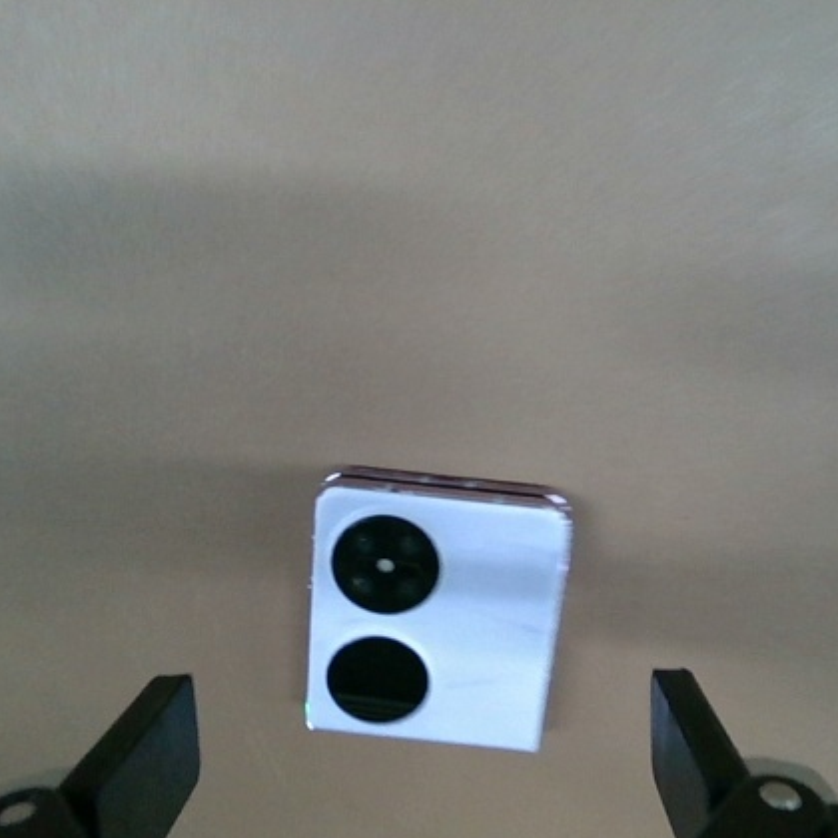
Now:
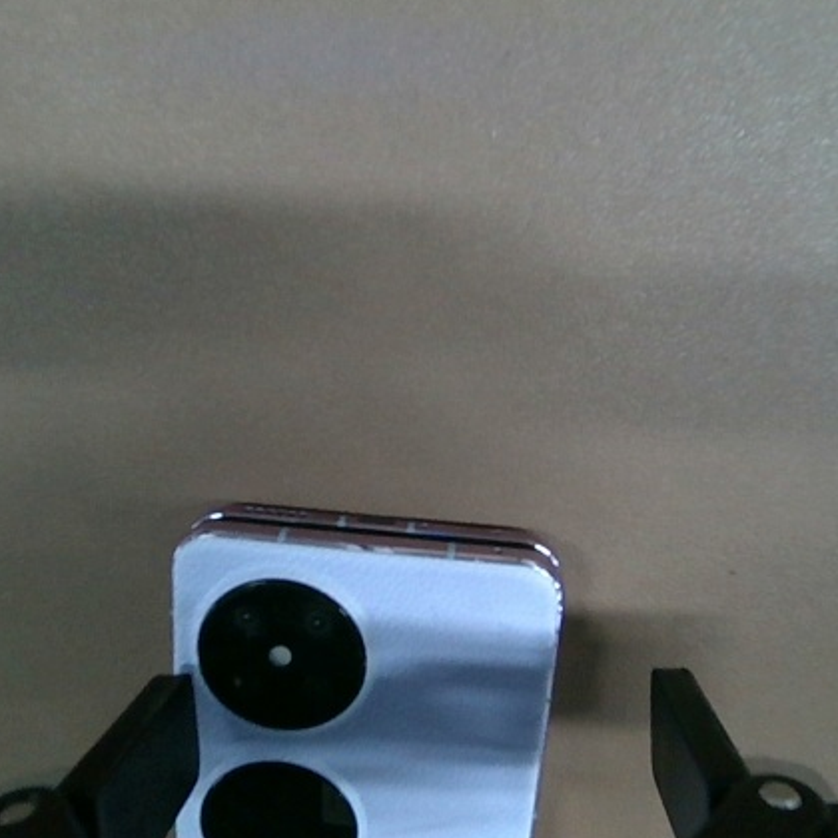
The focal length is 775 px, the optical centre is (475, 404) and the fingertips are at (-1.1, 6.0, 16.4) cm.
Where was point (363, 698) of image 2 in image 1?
[438, 595]
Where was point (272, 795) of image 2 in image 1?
[374, 657]
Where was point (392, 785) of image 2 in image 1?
[454, 653]
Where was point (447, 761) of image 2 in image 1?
[493, 638]
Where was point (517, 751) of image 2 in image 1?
[541, 633]
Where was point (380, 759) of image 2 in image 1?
[447, 635]
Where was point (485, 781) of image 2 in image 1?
[518, 652]
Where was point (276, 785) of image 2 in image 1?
[377, 650]
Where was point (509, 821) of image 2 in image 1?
[534, 679]
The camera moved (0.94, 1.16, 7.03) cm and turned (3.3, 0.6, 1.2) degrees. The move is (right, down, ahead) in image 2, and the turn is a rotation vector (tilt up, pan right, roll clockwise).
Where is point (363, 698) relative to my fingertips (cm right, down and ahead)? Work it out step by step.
In image 1: (438, 595)
Lens distortion: small
With the camera's turn undone = (438, 595) rotated by (-3.3, -0.6, -1.2) degrees = (434, 644)
Shift in x = 434 − 363 = 71 px
Pixels from centre = 434 − 475 = -41 px
Depth = (focal length × move right − pixels from centre × move ahead) ÷ shift = (775 × 0.94 − (-41) × 7.03) ÷ 71 = (728.5 − (-288.23)) ÷ 71 = 1016.73 ÷ 71 = 14.3 cm
Right of the camera = (x − centre x) × depth ÷ focal length = (363 − 475) × 14.3 ÷ 775 = -2.1 cm
Down from the camera = (y − centre y) × depth ÷ focal length = (698 − 404) × 14.3 ÷ 775 = 5.4 cm
From the fingertips = (right, down, depth) − fingertips = (-2.1, 5.4, 14.3) − (-1.1, 6.0, 16.4) = (-1.0, -0.6, -2.1) cm
Would closing now pinch that exact spot? yes
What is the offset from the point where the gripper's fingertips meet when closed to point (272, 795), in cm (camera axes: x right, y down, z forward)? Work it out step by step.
In image 1: (374, 657)
Lens distortion: small
With the camera's turn undone = (374, 657) rotated by (-3.3, -0.6, -1.2) degrees = (369, 710)
Shift in x = 369 − 272 = 97 px
Pixels from centre = 369 − 475 = -106 px
Depth = (focal length × move right − pixels from centre × move ahead) ÷ shift = (775 × 0.94 − (-106) × 7.03) ÷ 97 = (728.5 − (-745.18)) ÷ 97 = 1473.68 ÷ 97 = 15.2 cm
Right of the camera = (x − centre x) × depth ÷ focal length = (272 − 475) × 15.2 ÷ 775 = -4.0 cm
Down from the camera = (y − centre y) × depth ÷ focal length = (795 − 404) × 15.2 ÷ 775 = 7.7 cm
From the fingertips = (right, down, depth) − fingertips = (-4.0, 7.7, 15.2) − (-1.1, 6.0, 16.4) = (-2.9, 1.7, -1.2) cm
Would closing now pinch that exact spot? maybe
